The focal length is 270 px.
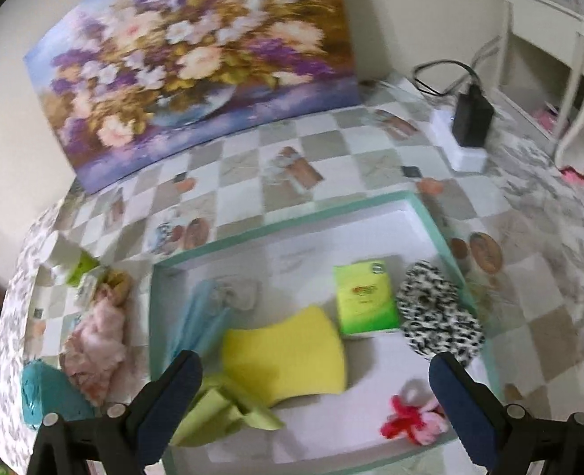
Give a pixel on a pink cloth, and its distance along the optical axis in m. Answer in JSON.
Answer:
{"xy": [94, 345], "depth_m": 0.234}

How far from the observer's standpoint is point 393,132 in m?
0.366

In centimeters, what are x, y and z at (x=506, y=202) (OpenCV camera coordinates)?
(26.6, -5.4, 26.4)

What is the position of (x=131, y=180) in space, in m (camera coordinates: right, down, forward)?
(-0.313, -0.119, 0.462)

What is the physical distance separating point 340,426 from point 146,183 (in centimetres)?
46.9

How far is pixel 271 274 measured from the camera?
10.70 inches

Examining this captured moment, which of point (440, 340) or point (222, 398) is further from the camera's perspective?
point (440, 340)

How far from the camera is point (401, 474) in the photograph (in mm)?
144

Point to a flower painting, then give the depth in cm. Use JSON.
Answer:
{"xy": [193, 60], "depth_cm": 36.0}

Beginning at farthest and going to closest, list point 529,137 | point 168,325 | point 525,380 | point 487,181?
1. point 529,137
2. point 487,181
3. point 168,325
4. point 525,380

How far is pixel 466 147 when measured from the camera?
0.289m

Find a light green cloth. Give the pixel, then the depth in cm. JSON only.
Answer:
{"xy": [223, 413], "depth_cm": 15.7}

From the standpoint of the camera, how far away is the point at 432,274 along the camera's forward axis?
0.617 feet

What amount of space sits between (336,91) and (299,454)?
0.494 meters

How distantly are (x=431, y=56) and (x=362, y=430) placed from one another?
0.629 meters

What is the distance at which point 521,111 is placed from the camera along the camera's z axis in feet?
1.212

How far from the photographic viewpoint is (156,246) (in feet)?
1.118

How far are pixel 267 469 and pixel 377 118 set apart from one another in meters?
0.471

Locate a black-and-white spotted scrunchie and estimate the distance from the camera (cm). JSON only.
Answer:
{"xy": [440, 319], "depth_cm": 18.6}

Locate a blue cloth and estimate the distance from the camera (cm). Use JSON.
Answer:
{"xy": [196, 321], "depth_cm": 20.0}

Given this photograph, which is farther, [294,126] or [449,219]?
[294,126]

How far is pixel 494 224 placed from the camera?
25.3 cm

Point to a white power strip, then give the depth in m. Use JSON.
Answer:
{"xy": [466, 159], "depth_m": 0.293}
